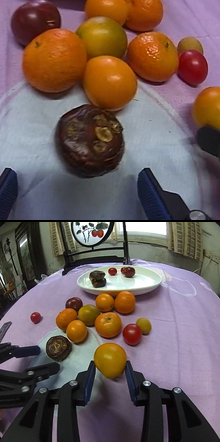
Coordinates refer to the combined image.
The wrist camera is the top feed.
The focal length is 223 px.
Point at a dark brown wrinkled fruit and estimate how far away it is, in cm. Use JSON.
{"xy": [90, 139], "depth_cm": 11.8}
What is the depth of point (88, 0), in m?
0.18
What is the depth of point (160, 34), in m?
0.16
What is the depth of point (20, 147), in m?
0.13
